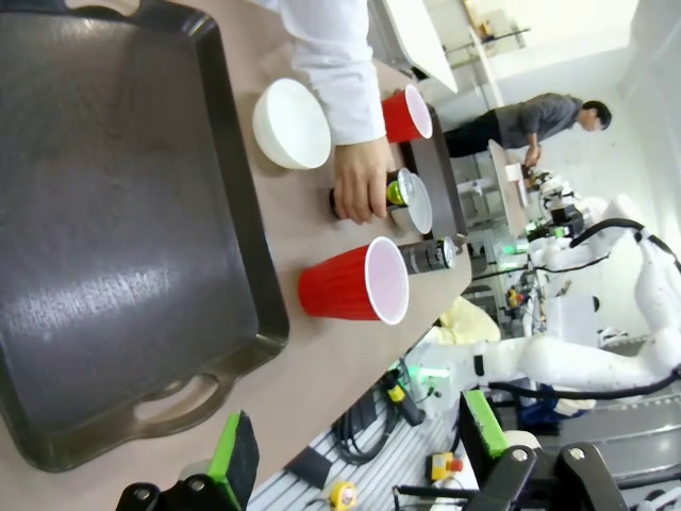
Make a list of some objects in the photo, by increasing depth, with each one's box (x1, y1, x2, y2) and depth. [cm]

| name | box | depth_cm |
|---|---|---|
| black plastic tray | [0, 0, 288, 471] | 28.4 |
| white bowl | [252, 79, 331, 169] | 41.4 |
| red plastic cup | [298, 236, 410, 325] | 46.5 |
| red plastic cup | [382, 84, 433, 143] | 58.8 |
| white bowl | [391, 175, 433, 234] | 69.2 |
| black plastic tray | [400, 108, 468, 246] | 95.3 |
| yellow cloth | [439, 297, 501, 344] | 200.4 |

